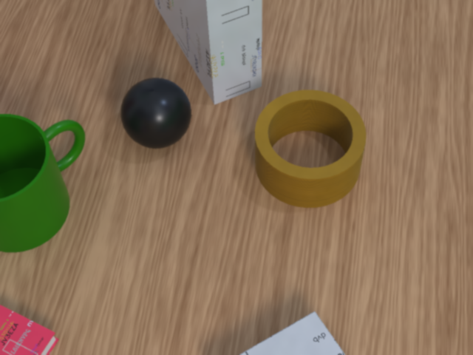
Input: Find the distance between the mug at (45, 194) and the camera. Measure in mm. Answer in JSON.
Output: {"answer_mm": 651}
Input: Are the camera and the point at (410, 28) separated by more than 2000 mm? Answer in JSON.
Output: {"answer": false}
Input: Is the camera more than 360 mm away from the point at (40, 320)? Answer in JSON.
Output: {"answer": true}
